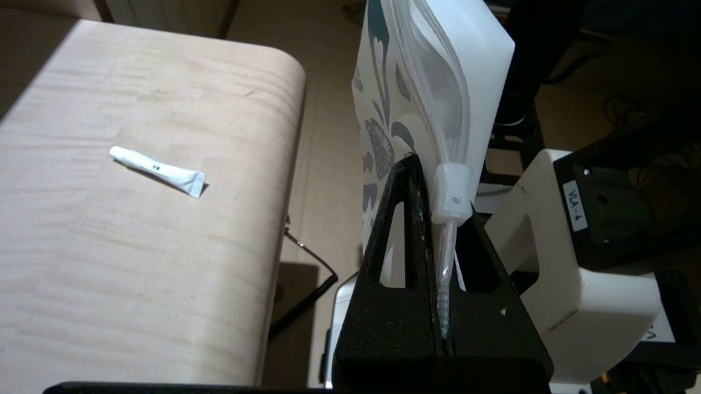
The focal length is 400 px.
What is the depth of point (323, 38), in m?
1.556
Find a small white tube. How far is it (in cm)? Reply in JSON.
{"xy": [157, 171], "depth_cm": 28.6}
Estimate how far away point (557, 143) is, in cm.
151.8
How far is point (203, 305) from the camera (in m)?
0.254
